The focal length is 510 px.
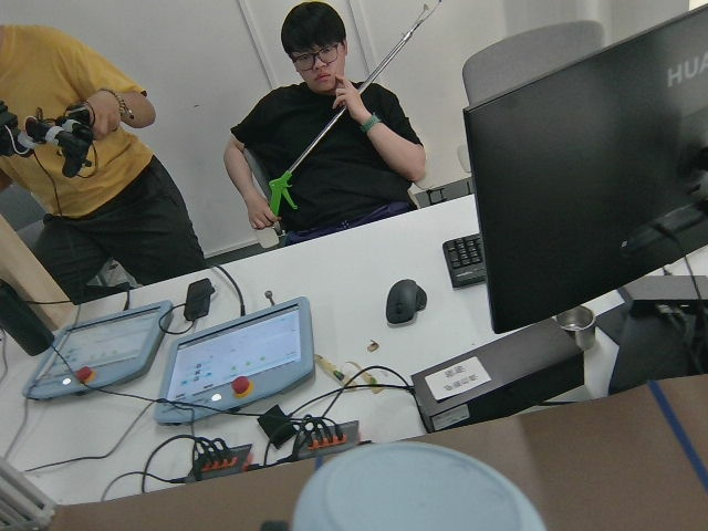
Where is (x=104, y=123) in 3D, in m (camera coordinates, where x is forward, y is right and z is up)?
(1.359, -0.667, 0.374)

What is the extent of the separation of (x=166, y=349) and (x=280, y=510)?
0.59 metres

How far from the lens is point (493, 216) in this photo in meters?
0.54

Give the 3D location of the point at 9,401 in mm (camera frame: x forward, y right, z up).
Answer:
(1110, -754, -299)

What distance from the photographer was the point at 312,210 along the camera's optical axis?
5.158 feet

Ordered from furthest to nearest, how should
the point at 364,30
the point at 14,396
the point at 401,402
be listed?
1. the point at 364,30
2. the point at 14,396
3. the point at 401,402

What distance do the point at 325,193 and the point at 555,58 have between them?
836 millimetres

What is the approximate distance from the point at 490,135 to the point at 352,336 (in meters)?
0.54

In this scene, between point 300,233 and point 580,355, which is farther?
point 300,233

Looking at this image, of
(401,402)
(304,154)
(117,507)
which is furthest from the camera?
(304,154)

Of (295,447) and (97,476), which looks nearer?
(295,447)

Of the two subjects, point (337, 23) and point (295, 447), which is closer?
point (295, 447)

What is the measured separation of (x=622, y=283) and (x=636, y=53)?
0.30 metres

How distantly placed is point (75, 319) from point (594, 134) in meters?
1.24

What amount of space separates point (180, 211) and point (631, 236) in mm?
1385

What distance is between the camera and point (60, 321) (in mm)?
1293

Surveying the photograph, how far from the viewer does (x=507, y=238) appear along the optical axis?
56.7cm

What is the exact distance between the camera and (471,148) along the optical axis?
494mm

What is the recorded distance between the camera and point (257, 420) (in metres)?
0.85

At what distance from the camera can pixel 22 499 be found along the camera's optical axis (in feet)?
2.08

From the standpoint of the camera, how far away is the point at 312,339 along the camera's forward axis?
0.94 m

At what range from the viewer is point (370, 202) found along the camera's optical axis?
1547 millimetres

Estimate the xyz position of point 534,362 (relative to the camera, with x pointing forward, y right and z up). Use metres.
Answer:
(0.694, 0.244, -0.134)
